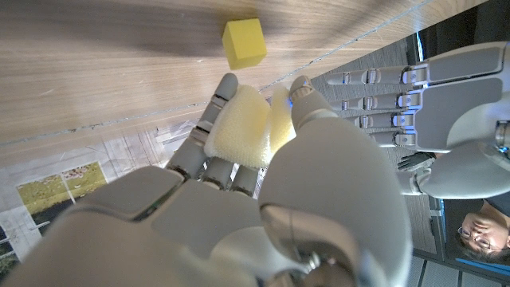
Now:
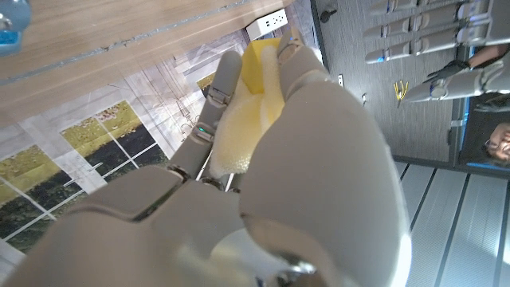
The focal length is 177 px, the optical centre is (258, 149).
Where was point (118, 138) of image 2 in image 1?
[76, 197]
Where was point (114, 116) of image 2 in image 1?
[80, 175]
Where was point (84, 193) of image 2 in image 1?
[14, 255]
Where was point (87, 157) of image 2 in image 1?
[34, 214]
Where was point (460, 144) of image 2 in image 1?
[443, 236]
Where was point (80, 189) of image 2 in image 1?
[10, 250]
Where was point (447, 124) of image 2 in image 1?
[427, 213]
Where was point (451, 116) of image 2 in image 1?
[429, 205]
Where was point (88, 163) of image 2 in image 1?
[33, 221]
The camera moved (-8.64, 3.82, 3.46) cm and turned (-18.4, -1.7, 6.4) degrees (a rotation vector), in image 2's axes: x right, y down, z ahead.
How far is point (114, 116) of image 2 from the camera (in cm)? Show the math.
Match in image 1: (80, 175)
Lens distortion: small
Corrected for the turn = (80, 175) rotated by (18.4, 1.7, -6.4) degrees = (93, 137)
Disparity in x = 93 - 114 = -21 px
Pixels from centre = 93 - 258 = -165 px
Depth = (focal length * move right - pixels from centre * move ahead) / disparity = (177 * (-8.64) - (-165) * 3.46) / (-21) = (-1529.28 - (-570.9)) / (-21) = -958.38 / (-21) = 45.6 cm
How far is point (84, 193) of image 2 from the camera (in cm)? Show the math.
Match in image 1: (14, 255)
Lens distortion: small, but non-square pixels can throw off triangulation
Estimated depth: about 43.5 cm
